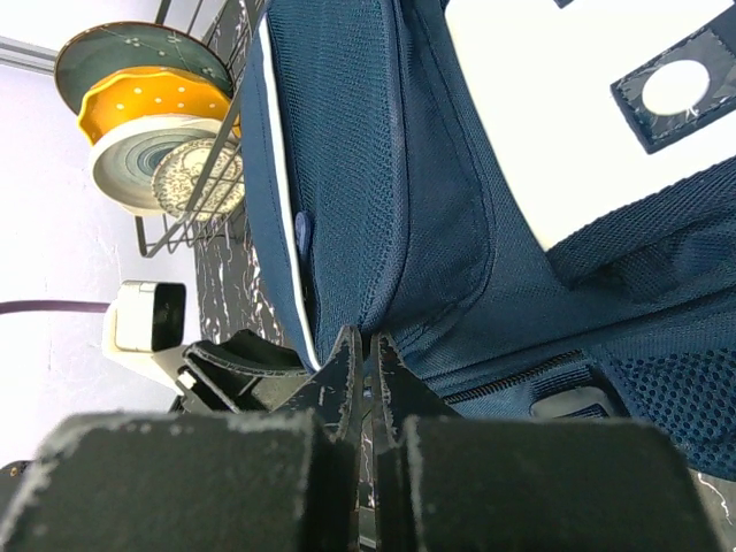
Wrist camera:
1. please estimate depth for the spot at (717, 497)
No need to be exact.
Approximately 0.23 m.
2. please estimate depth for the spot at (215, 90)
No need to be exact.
Approximately 0.55 m.
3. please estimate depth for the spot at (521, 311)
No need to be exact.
Approximately 0.17 m.
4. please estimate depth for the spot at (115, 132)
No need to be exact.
Approximately 0.48 m.
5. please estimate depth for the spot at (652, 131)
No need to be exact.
Approximately 0.14 m.
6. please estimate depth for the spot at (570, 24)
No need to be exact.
Approximately 0.16 m.
